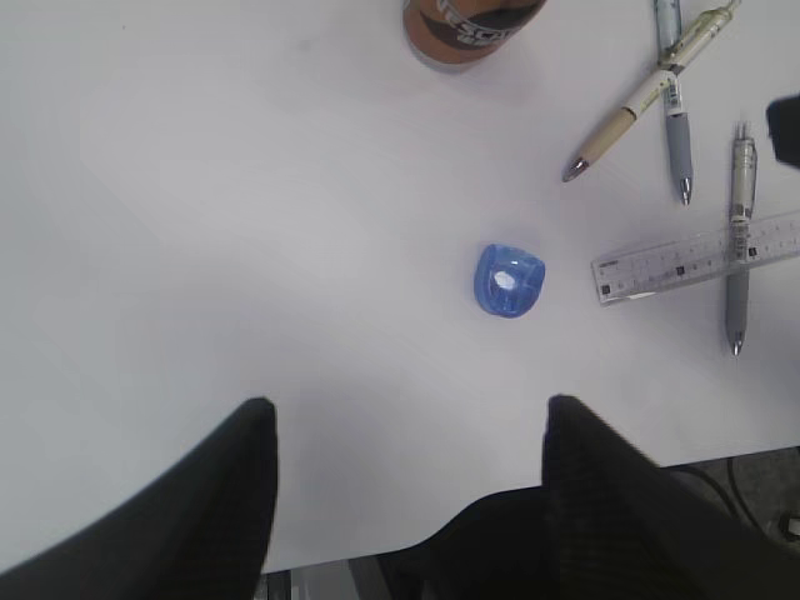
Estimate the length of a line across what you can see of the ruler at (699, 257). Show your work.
Real size ~ 2.9 cm
Edge pixels: (694, 236), (705, 280)
Size in the image = sqrt((705 - 694)**2 + (280 - 236)**2) = 45 px
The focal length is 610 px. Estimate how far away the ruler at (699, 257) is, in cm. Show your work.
Depth = focal length * real size / size in the image = 610 * 2.9 / 45 = 39.3 cm
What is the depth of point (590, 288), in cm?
38.4
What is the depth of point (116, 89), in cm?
31.8
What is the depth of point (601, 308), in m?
0.386
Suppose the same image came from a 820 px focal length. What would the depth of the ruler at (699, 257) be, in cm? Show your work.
Depth = focal length * real size / size in the image = 820 * 2.9 / 45 = 52.8 cm
